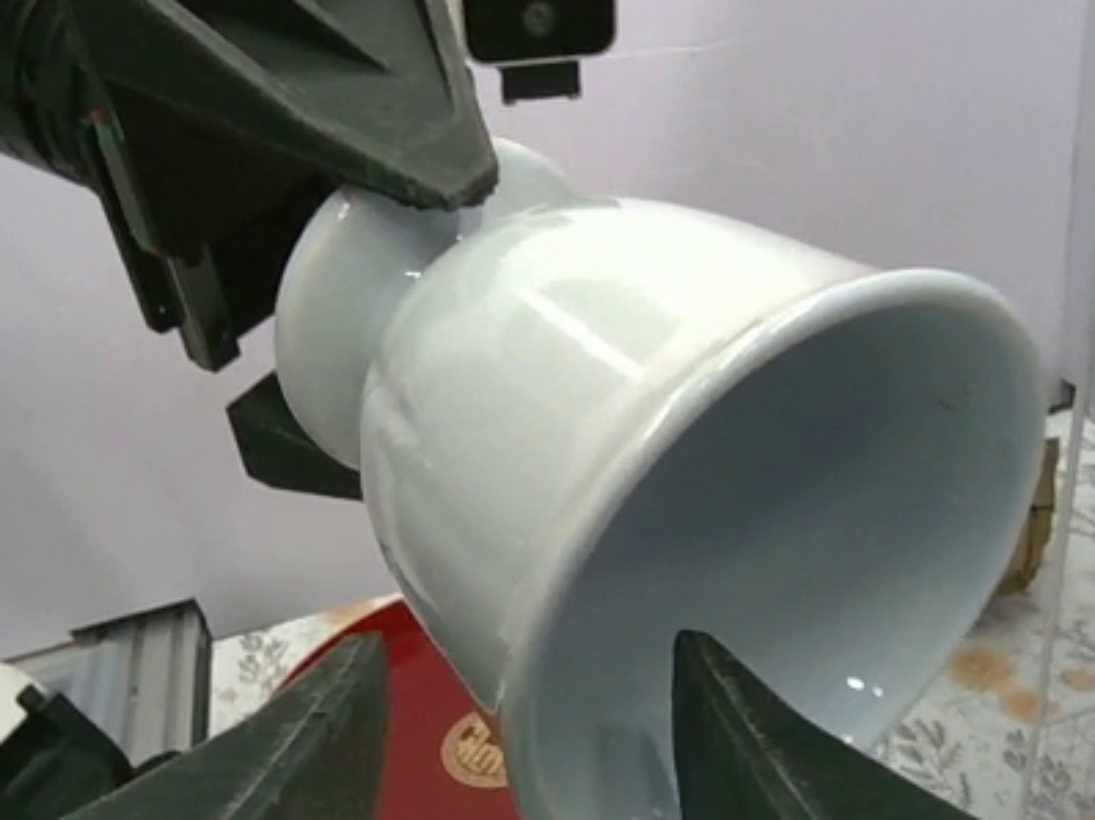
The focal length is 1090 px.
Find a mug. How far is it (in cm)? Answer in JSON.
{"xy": [631, 422], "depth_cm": 10.7}
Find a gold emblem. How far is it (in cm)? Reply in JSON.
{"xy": [471, 758], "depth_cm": 63.4}
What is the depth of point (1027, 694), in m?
0.61
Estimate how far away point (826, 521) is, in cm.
16.6
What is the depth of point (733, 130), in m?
0.75
